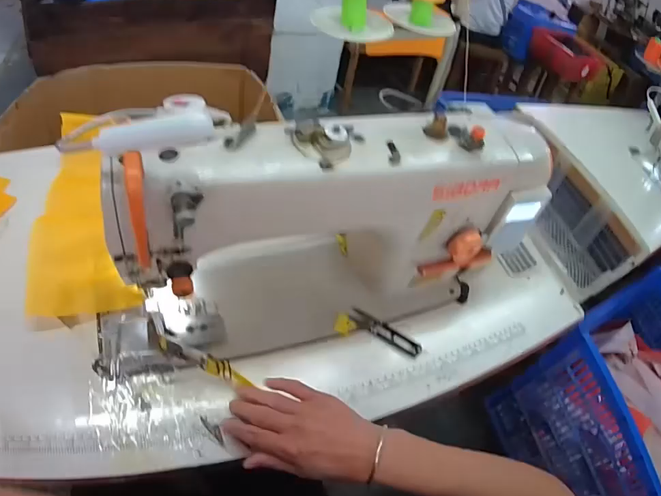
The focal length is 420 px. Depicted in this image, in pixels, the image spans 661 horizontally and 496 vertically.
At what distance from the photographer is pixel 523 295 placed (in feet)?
1.976

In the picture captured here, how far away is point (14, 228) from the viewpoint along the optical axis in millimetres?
462

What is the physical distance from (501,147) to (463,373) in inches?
10.74

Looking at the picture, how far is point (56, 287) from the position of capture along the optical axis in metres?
0.429

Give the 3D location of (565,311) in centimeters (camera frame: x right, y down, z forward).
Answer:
(37.8, 11.1, 59.0)

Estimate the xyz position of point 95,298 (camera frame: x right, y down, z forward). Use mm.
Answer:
(-274, 68, 440)

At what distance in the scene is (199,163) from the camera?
1.022 feet

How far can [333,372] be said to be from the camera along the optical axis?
464 millimetres

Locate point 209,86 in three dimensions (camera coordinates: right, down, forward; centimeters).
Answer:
(-31.3, -42.2, 101.1)

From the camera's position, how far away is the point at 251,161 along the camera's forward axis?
32.9 centimetres

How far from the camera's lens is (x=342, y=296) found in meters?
0.526

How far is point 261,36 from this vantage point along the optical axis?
1451mm

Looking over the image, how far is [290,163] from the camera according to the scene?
0.338 m

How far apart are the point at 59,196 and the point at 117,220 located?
0.294 m

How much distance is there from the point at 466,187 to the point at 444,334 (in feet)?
0.666
